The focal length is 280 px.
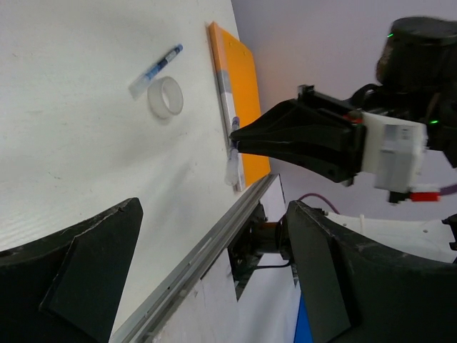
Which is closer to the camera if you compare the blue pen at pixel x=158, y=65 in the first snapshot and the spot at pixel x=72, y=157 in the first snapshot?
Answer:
The spot at pixel x=72, y=157 in the first snapshot, by the look of it.
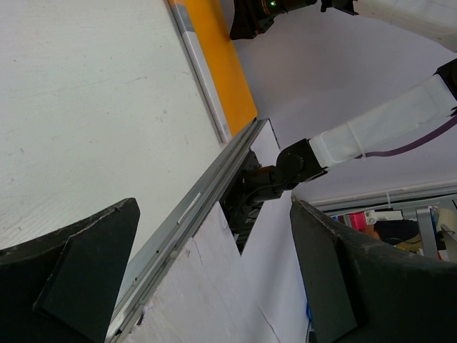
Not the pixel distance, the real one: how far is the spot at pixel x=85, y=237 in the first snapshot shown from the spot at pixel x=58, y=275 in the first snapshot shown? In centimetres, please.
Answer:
About 1.7 centimeters apart.
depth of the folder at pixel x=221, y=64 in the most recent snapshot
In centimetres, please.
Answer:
The camera is 55.4 centimeters from the folder at pixel x=221, y=64 in the most recent snapshot.
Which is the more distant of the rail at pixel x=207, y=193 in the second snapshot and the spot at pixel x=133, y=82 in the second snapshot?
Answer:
The rail at pixel x=207, y=193 in the second snapshot is the more distant one.
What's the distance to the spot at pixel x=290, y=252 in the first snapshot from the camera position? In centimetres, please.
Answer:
Maybe 51.4 centimeters.
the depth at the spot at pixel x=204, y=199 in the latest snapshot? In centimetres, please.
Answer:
About 42.4 centimeters.
